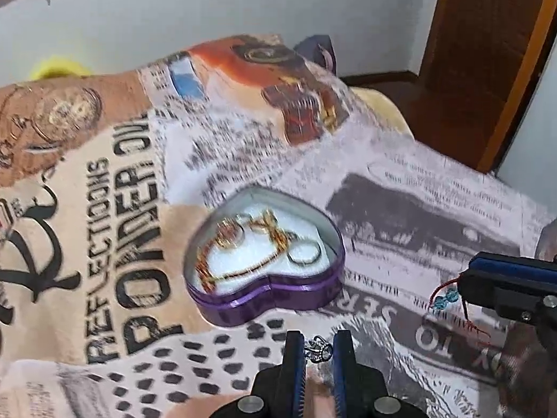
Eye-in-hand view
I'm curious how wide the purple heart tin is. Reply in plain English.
Width-wise, the purple heart tin comes in at 10.1 cm.
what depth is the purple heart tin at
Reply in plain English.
Relative to the camera, the purple heart tin sits at a depth of 20.4 cm.
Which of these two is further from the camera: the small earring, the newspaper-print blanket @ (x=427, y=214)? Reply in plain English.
From the camera's viewpoint, the farther of the small earring and the newspaper-print blanket is the newspaper-print blanket.
